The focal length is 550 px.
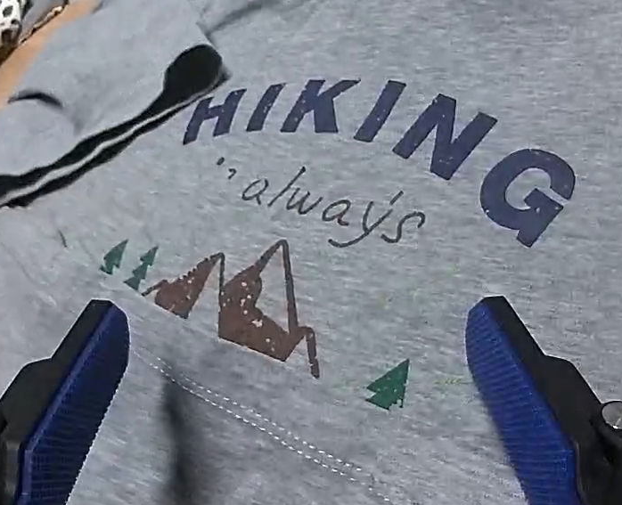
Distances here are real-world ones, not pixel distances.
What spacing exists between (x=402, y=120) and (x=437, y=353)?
0.077 metres

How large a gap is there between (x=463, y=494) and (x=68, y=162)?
0.737 feet

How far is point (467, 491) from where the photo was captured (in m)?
0.102

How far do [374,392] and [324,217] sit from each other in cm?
5.8

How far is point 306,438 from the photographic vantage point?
0.418 ft

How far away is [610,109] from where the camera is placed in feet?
0.446

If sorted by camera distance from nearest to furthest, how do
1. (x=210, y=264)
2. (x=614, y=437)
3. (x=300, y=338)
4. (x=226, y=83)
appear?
(x=614, y=437) → (x=300, y=338) → (x=210, y=264) → (x=226, y=83)

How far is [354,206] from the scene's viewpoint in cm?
16.3

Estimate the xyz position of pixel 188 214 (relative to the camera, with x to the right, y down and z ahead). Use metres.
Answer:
(-0.044, -0.013, 0.194)

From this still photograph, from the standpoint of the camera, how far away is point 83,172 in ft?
0.792

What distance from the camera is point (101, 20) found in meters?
0.276

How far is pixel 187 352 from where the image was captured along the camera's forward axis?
0.511ft

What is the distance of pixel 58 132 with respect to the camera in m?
0.253

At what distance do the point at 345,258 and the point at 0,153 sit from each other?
0.206 meters

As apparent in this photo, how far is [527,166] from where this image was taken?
0.468 ft

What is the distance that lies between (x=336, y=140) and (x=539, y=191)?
0.070 m

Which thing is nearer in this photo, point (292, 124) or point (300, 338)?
point (300, 338)

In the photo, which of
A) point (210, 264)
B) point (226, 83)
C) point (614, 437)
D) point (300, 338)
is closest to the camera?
point (614, 437)

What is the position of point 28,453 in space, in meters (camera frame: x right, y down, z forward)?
(-0.041, 0.031, 0.071)

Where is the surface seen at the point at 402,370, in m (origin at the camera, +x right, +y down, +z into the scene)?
(0.022, 0.029, 0.131)

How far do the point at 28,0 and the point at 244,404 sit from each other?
478 mm

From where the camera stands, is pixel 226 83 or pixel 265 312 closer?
pixel 265 312

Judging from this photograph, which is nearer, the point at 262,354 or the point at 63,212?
the point at 262,354
